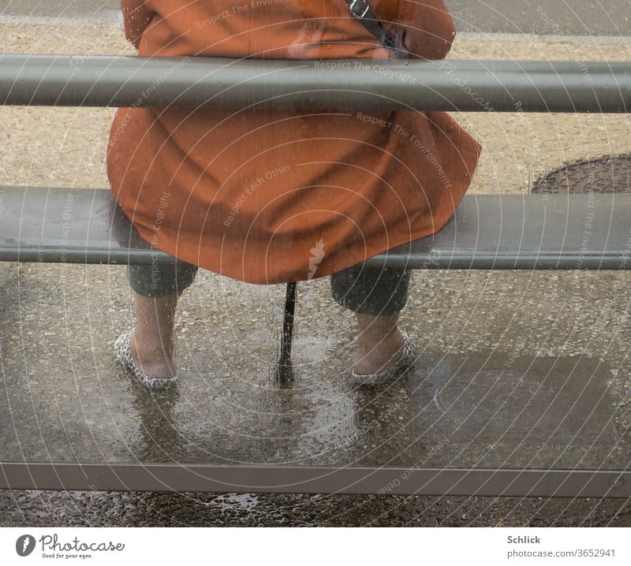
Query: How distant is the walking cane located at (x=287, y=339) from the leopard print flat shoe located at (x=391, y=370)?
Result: 0.25 meters
